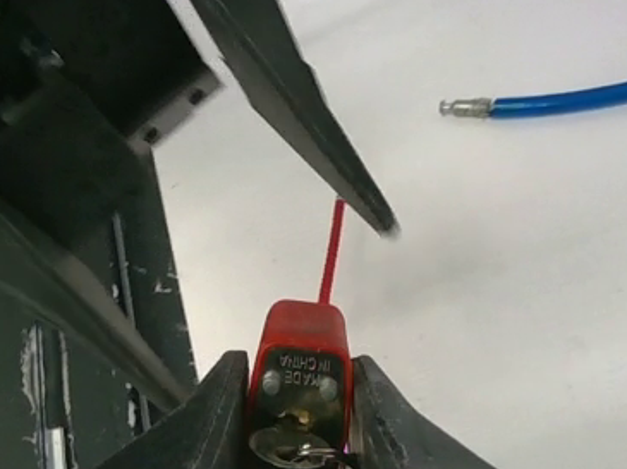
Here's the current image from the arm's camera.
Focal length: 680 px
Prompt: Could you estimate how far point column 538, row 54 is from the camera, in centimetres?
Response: 46.3 centimetres.

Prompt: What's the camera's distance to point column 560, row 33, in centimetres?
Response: 46.7 centimetres.

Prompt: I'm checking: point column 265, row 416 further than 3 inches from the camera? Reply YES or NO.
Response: YES.

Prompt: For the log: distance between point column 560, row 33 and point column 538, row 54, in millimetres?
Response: 22 millimetres.

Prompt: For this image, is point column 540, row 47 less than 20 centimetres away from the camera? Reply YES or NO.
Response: NO.

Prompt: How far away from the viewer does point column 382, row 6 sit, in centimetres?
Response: 53.3 centimetres.

